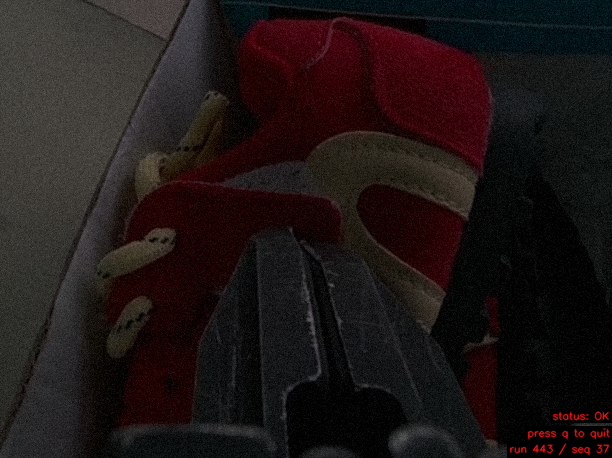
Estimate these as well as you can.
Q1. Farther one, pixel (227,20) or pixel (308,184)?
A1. Pixel (227,20)

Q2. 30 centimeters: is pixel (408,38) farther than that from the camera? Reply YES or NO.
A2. NO

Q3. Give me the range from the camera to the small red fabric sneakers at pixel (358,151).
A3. 10.4 centimeters

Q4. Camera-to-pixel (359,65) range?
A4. 10.8 centimeters

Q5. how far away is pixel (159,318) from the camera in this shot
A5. 11.2 centimeters

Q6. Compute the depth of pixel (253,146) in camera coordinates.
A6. 11.0 centimeters

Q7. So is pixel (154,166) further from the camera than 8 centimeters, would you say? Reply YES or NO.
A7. YES

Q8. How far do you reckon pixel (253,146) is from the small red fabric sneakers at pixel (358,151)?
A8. 2.1 centimeters

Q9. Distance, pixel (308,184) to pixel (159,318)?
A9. 4.1 centimeters

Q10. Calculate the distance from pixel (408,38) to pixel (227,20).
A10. 5.0 centimeters

